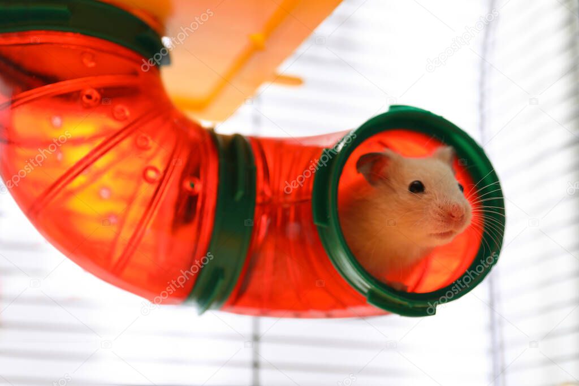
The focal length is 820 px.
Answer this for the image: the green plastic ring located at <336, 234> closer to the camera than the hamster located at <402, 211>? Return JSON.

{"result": true}

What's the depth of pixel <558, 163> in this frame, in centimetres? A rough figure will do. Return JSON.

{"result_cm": 36}

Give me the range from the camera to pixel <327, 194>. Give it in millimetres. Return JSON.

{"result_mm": 235}

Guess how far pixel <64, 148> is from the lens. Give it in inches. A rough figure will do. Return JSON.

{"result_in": 9}

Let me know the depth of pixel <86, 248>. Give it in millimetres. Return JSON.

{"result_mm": 237}

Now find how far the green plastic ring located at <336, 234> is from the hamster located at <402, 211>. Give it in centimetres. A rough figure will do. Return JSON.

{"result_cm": 5}

